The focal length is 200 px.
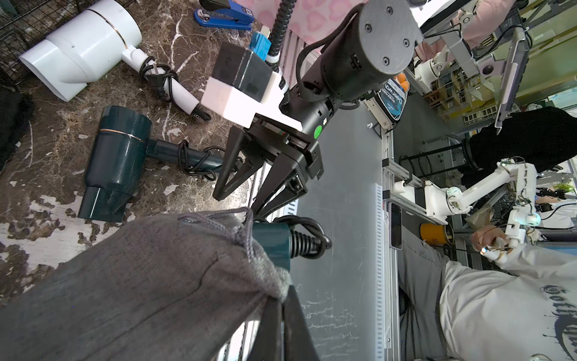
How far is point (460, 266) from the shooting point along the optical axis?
0.878m

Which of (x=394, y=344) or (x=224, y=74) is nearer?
(x=224, y=74)

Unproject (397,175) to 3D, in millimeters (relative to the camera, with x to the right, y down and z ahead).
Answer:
(469, -18, 820)

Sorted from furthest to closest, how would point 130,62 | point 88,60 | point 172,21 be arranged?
point 172,21 → point 130,62 → point 88,60

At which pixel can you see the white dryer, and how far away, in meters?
(80, 47), 0.290 meters

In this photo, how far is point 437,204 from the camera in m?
0.856

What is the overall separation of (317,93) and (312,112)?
0.077 ft

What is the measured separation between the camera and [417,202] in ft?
2.894

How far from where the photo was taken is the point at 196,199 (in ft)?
1.298

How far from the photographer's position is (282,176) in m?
0.190

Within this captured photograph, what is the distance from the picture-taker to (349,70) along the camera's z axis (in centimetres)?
17.5

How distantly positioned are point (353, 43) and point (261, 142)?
0.372ft

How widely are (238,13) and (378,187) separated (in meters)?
0.663

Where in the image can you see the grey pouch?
[140, 281]

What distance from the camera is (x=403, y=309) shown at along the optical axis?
2.758 ft

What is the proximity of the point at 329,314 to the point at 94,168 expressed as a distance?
553 mm

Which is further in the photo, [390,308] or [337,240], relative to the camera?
[390,308]

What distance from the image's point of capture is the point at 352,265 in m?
0.590

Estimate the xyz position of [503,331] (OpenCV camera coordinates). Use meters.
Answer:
(0.721, 0.458, 0.653)
